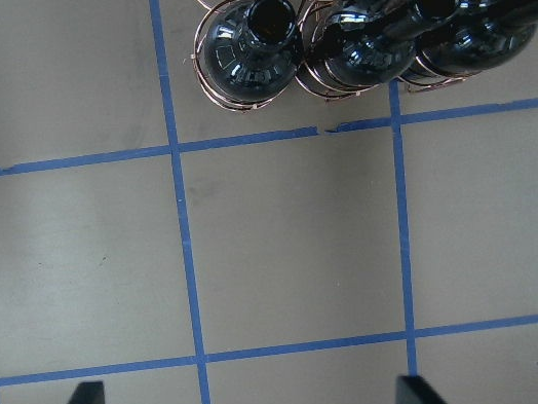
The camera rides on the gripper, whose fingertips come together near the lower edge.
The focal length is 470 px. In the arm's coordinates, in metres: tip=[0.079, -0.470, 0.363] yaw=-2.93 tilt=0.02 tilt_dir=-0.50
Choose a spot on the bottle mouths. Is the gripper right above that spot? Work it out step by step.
Bottle mouths: at (265, 13)
Going straight down, the gripper lands at: (229, 240)
Offset right in the picture ~ 0.020 m
Offset up in the picture ~ 0.170 m
Picture right, in the arm's axes = (cos(yaw), sin(yaw)) = (cos(-2.93), sin(-2.93)) = (-0.978, -0.210)
Picture up, in the arm's axes = (-sin(yaw), cos(yaw)) = (0.210, -0.978)
Move = offset right * picture right + offset up * picture up = 0.020 * (-0.978, -0.210) + 0.170 * (0.210, -0.978) = (0.016, -0.170) m
New position = tip + move = (0.079, -0.470) + (0.016, -0.170) = (0.095, -0.640) m
Length of the move = sqrt(0.016**2 + (-0.170)**2) = 0.171 m
Lined up (within 0.02 m)? 0.171 >= 0.02, so no
